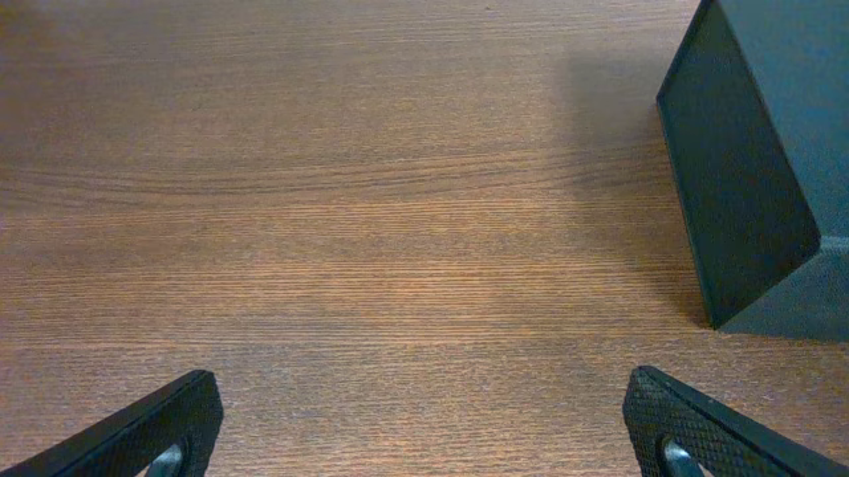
The move that takes the tool tip to the container seen at (763,158), in its own frame, is 0.150 meters right, 0.021 meters up and 0.115 meters forward.
